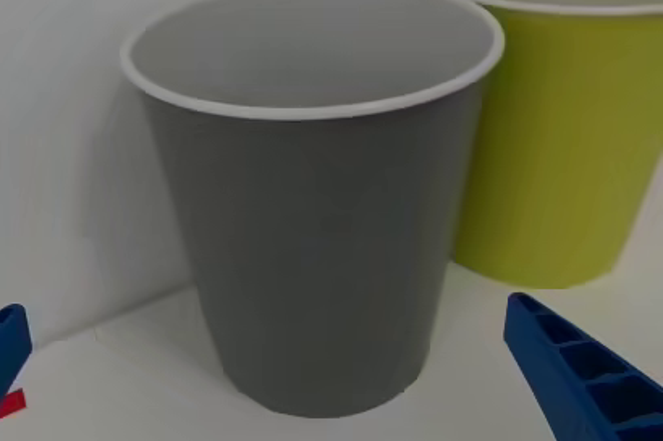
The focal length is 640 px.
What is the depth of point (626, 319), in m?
0.448
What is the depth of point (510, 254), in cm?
47.4
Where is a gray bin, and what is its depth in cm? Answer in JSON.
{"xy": [316, 175], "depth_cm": 29.0}
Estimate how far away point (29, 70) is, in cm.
38.8
